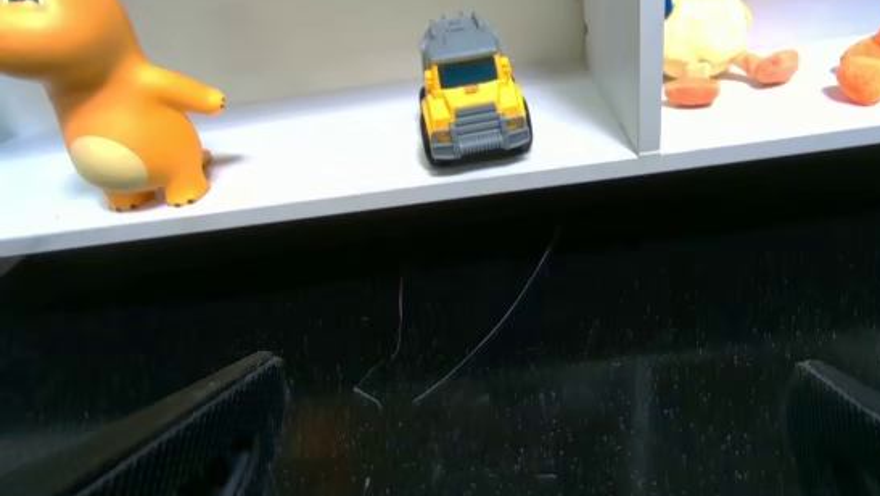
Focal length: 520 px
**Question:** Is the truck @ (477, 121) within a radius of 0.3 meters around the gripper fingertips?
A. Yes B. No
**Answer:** A.

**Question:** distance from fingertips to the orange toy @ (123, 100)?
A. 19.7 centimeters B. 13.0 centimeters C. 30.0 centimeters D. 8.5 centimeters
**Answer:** C.

